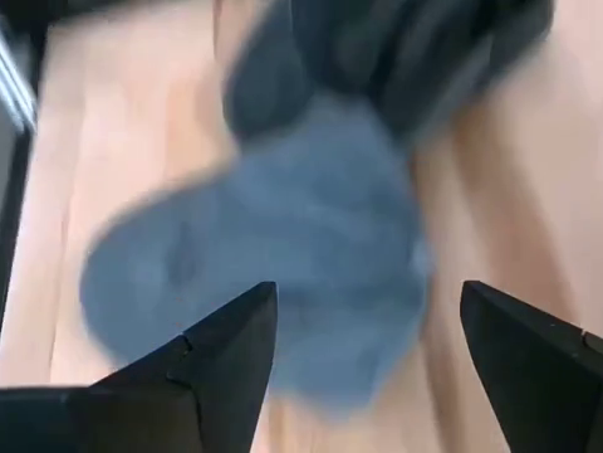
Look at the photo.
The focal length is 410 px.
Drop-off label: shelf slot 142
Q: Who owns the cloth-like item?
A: Can't tell from the photo.
Q: Checking: how far is the point at (x=266, y=239) from my camera right now? Measure in millimetres.
A: Looks like 228 mm.
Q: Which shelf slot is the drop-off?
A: Slot 142
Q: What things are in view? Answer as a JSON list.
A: ["blue-grey cloth-like item", "dark blurry item", "light wooden surface", "black gripper fingers"]
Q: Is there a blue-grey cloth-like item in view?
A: Yes, a blurry blue-grey cloth-like item lies on the surface.
